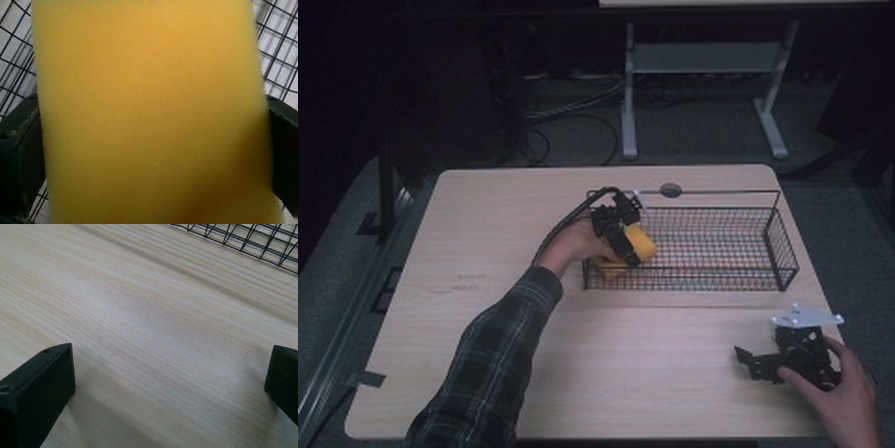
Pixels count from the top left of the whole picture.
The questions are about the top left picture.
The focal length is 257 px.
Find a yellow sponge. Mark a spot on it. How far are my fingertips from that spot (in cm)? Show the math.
Where the fingertips would meet: pixel (147, 105), depth ≈ 11.4 cm
Yellow sponge: pixel (153, 106), depth ≈ 7.6 cm
Ahead = object depth − fingertip depth = 7.6 − 11.4 = -3.8 cm
Right of the fingertips ≈ -0.1 cm
Down from the fingertips ≈ -0.2 cm
Straight-line distance = √(ahead² + right² + down²) = √((-3.8)² + (-0.1)² + (-0.2)²) = 3.8 cm
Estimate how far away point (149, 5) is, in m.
0.077
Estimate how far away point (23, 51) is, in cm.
13.1
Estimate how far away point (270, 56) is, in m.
0.137
